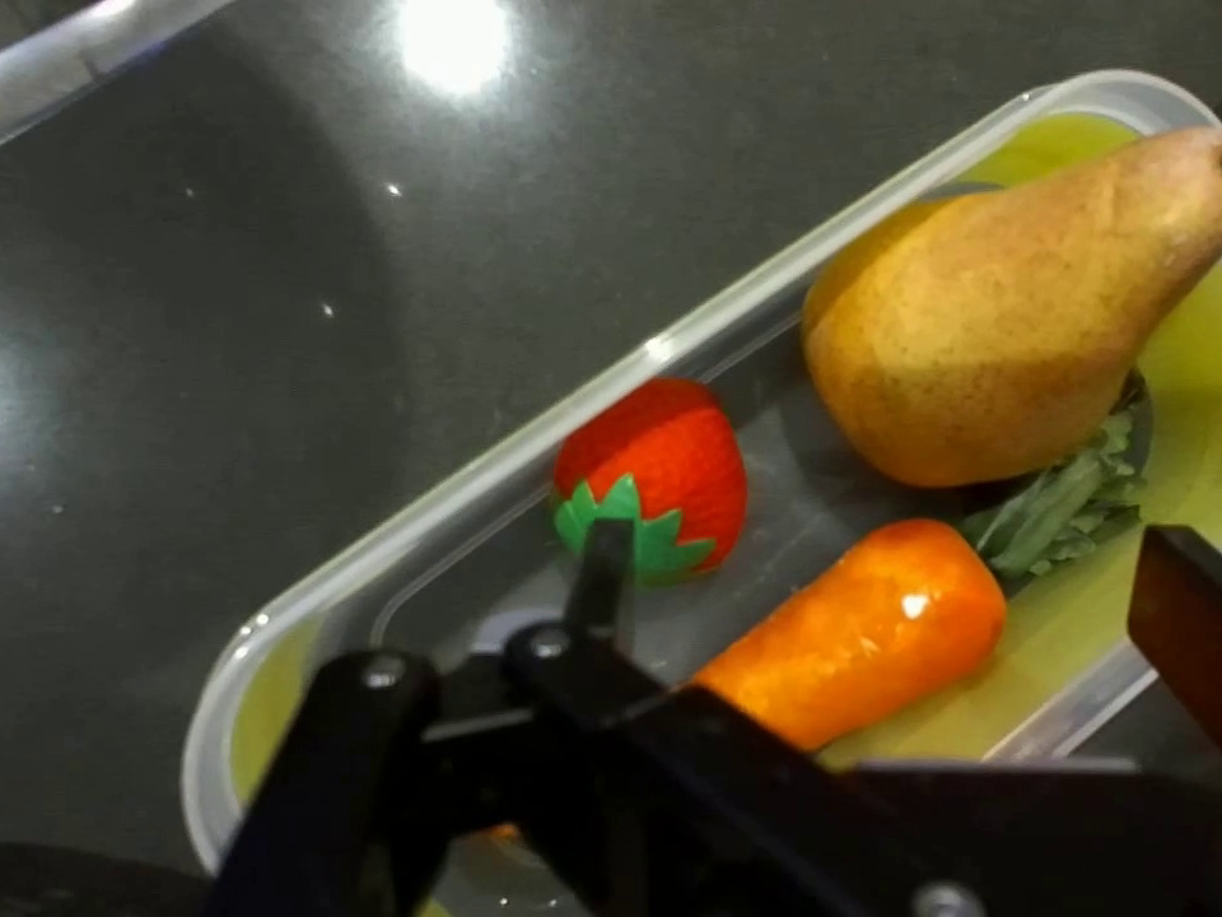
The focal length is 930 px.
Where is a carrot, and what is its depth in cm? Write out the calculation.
Position in the image: (889, 628)
Endpoints: (808, 585), (905, 705)
Apparent size = √((905 − 808)² + (705 − 585)²) = 154 px
True size ≈ 3.4 cm
Distance = focal length × true size ÷ apparent size = 930 × 3.4 ÷ 154 = 20.5 cm
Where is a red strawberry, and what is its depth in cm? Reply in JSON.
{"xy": [651, 466], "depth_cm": 19.0}
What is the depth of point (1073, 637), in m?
0.209
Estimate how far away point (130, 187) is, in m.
0.211
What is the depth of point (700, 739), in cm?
9.0
